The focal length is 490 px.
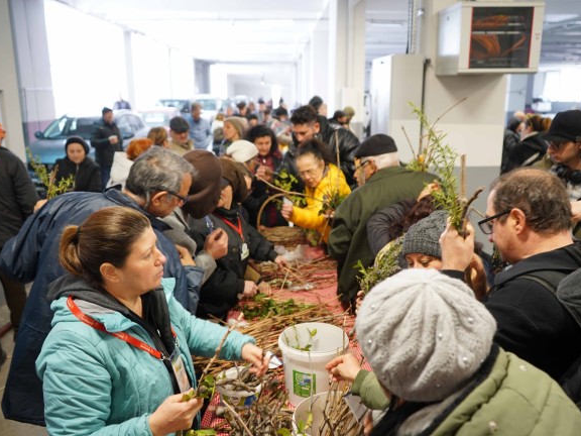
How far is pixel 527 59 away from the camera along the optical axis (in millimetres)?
3579

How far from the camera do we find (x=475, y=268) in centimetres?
175

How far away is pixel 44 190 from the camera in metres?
5.33

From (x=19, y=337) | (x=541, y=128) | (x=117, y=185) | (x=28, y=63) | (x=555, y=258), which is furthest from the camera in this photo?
(x=28, y=63)

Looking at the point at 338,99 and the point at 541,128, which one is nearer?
the point at 541,128

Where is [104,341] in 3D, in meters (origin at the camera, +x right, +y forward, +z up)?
(-0.51, 1.37, -0.34)

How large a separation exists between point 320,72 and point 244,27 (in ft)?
10.3

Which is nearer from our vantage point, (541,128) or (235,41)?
(541,128)

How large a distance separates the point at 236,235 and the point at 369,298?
1774 mm

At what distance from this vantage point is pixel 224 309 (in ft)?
8.02

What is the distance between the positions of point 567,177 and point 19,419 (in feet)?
9.95

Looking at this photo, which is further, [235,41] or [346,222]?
[235,41]

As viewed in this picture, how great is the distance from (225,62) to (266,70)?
686 cm

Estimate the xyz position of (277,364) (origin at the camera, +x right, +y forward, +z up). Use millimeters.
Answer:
(-47, 1838, -545)

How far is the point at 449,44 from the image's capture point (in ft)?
12.3

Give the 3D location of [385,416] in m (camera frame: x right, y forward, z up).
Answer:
(0.19, 0.98, -0.39)

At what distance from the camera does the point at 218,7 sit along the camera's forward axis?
35.4ft

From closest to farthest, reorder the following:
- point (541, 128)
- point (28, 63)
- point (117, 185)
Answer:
point (117, 185) < point (541, 128) < point (28, 63)

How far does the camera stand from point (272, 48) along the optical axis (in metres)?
21.7

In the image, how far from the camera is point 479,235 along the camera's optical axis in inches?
153

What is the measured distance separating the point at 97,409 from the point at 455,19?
3.41 m

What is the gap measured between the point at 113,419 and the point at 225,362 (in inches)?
26.5

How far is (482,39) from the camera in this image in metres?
3.53
